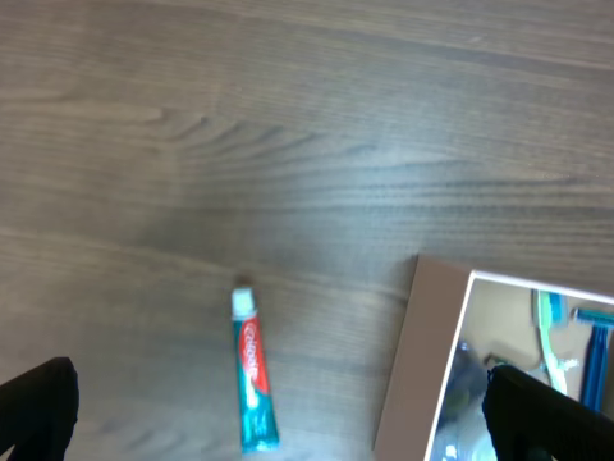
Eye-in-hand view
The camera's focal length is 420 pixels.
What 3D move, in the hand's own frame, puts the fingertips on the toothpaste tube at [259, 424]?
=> Shift 22 millimeters left, 237 millimeters down and 180 millimeters forward.
